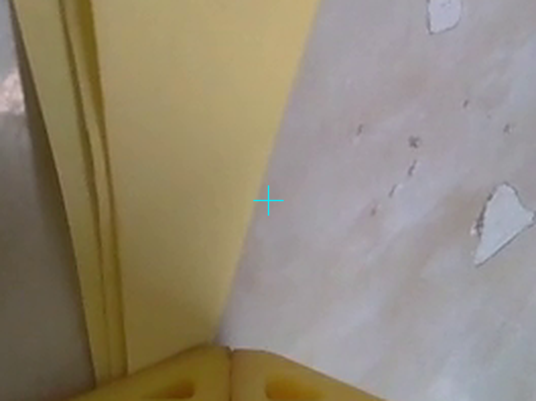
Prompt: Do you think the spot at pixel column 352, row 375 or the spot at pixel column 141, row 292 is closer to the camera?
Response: The spot at pixel column 141, row 292.

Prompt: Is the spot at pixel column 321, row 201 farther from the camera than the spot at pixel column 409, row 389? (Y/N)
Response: N.

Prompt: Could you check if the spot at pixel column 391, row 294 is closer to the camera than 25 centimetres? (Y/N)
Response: Y.

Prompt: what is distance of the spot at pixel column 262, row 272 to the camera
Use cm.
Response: About 9.5 centimetres.

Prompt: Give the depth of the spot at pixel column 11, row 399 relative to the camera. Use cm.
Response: About 7.8 centimetres.

